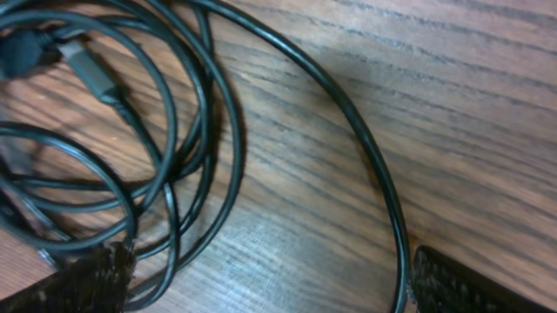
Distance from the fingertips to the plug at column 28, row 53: 133 mm.
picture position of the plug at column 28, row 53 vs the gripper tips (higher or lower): Higher.
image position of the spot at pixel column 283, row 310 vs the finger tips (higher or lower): Lower.
